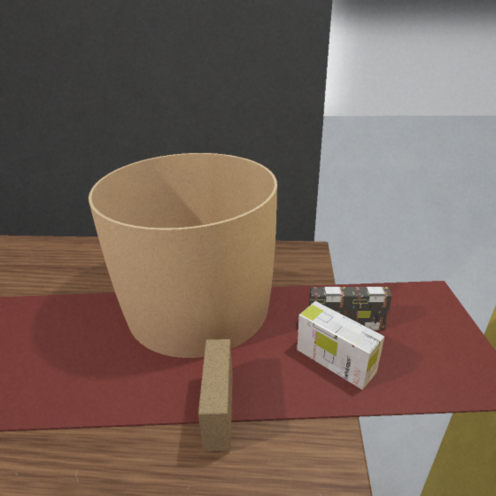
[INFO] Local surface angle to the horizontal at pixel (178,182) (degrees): 89
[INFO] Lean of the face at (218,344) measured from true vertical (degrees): 90
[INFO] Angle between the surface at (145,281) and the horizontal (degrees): 88
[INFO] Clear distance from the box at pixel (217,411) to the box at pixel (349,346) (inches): 3
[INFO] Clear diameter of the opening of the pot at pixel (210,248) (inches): 8
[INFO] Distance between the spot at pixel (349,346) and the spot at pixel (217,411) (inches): 6
